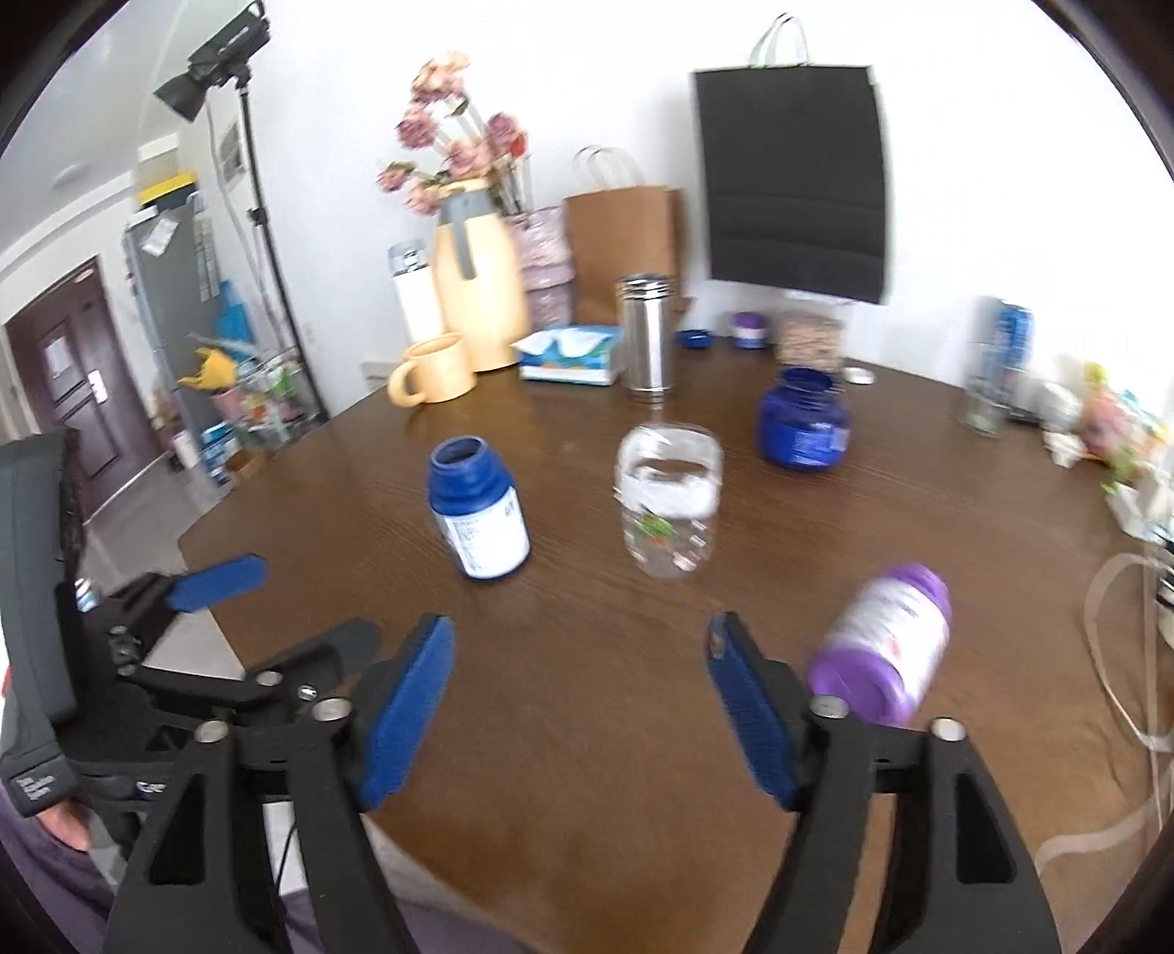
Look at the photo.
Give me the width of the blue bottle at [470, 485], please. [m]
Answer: 0.058
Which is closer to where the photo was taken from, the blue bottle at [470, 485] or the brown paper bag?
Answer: blue bottle
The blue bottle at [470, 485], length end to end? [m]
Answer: 0.106
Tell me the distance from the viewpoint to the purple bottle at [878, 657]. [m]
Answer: 0.173
